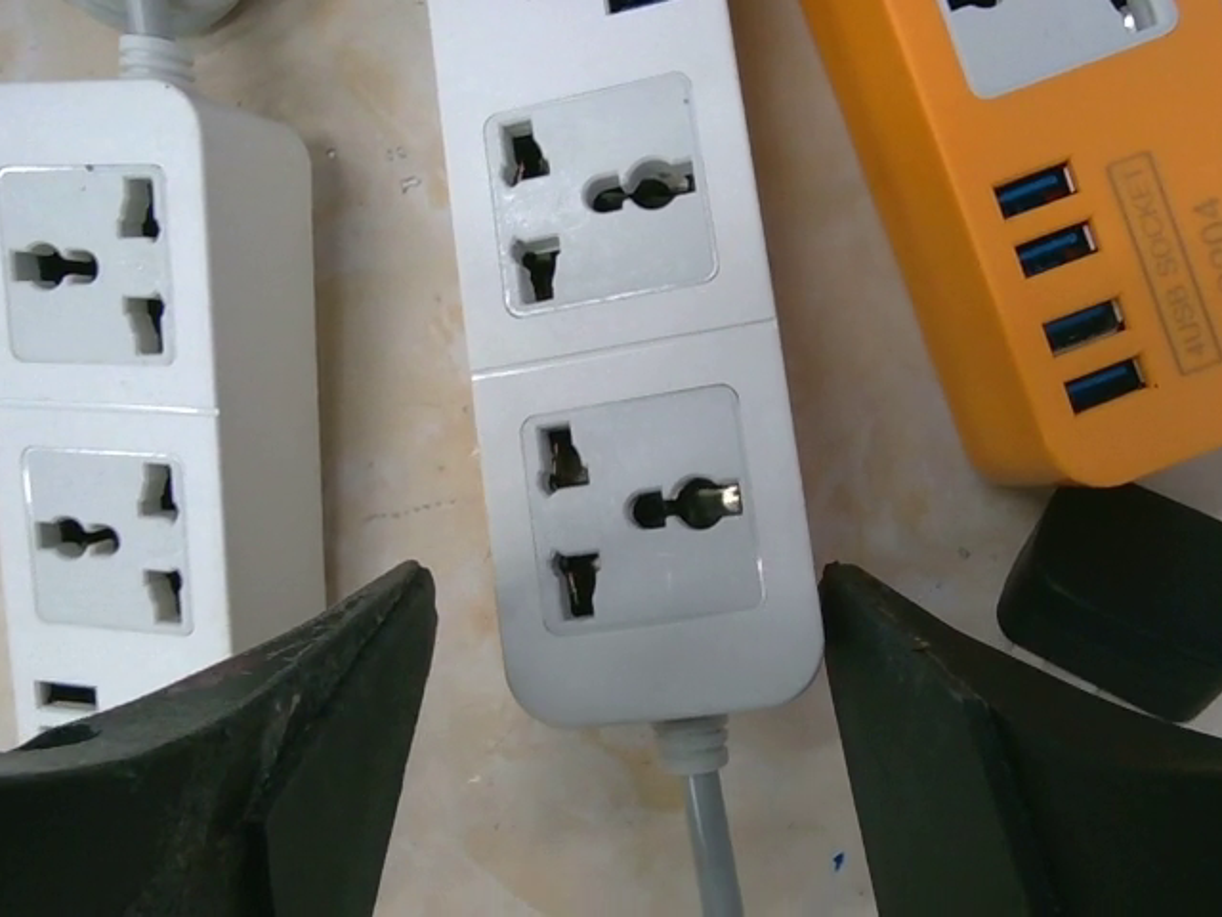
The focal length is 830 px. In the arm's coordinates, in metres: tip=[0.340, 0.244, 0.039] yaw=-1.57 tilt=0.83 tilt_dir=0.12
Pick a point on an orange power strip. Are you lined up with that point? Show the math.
Orange power strip: at (1077, 180)
Where the gripper would land if lowered straight down: (631, 578)
Offset right in the image ≈ 0.069 m
Offset up in the image ≈ 0.064 m
Image right, in the arm's axes = (cos(yaw), sin(yaw)) = (cos(-1.57), sin(-1.57)) = (0.001, -1.000)
Image up, in the arm's axes = (-sin(yaw), cos(yaw)) = (1.000, 0.001)
Move = offset right × image right + offset up × image up = 0.069 × (0.001, -1.000) + 0.064 × (1.000, 0.001) = (0.064, -0.069) m
Target = tip + move = (0.340, 0.244) + (0.064, -0.069) = (0.404, 0.175) m
Length of the move = √(0.064² + (-0.069)²) = 0.094 m
Lined up (within 0.02 m)? 0.094 ≥ 0.02, so no
